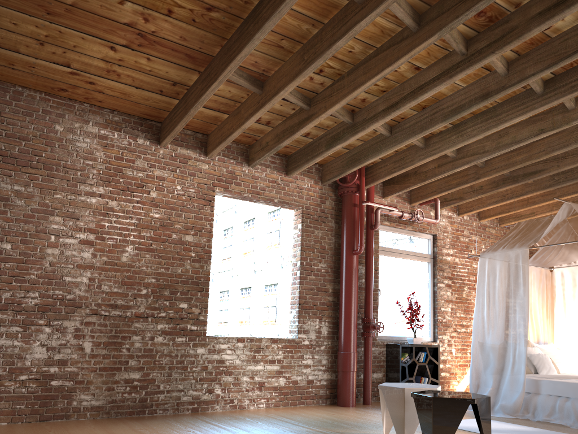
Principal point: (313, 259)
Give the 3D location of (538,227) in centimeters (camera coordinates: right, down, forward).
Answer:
(310, -45, 688)

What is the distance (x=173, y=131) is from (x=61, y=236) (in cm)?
162

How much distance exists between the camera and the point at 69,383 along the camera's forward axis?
509 centimetres

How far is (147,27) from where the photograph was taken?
422 centimetres

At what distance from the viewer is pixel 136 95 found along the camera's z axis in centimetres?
531

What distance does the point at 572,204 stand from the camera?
6075 mm

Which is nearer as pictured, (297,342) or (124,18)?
(124,18)

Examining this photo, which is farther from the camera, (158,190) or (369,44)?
(158,190)

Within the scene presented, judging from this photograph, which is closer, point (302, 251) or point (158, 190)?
point (158, 190)

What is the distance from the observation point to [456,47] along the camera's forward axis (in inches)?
169

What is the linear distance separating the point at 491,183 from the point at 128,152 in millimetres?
5163

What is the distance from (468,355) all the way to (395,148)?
14.0 ft

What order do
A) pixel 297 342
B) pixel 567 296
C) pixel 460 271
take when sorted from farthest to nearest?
pixel 460 271, pixel 567 296, pixel 297 342

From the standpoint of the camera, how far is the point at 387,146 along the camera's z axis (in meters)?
6.05

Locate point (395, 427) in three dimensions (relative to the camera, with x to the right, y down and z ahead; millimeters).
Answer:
(730, 1473, 4386)

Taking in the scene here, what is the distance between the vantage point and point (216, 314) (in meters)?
35.6

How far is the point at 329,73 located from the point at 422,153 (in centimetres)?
198

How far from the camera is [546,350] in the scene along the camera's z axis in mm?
7299

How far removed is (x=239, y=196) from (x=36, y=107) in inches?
96.4

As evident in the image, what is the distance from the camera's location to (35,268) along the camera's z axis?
5.04 m

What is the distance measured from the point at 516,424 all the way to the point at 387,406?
2080 mm

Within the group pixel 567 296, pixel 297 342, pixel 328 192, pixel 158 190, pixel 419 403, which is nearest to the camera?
pixel 419 403

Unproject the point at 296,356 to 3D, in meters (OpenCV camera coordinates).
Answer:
(-0.22, 1.28, 6.63)
